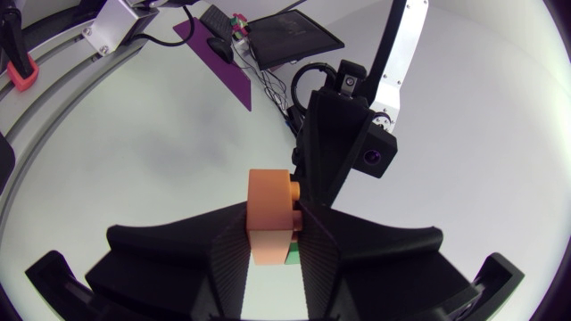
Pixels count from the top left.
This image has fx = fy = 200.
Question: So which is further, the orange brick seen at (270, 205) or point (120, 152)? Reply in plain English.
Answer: Of the two, the orange brick seen at (270, 205) and point (120, 152), the farther is point (120, 152).

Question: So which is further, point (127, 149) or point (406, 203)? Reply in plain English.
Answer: Of the two, point (127, 149) and point (406, 203), the farther is point (406, 203).

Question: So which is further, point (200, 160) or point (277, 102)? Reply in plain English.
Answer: Of the two, point (200, 160) and point (277, 102), the farther is point (277, 102).

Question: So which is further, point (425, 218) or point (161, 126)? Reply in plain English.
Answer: Of the two, point (425, 218) and point (161, 126), the farther is point (425, 218).

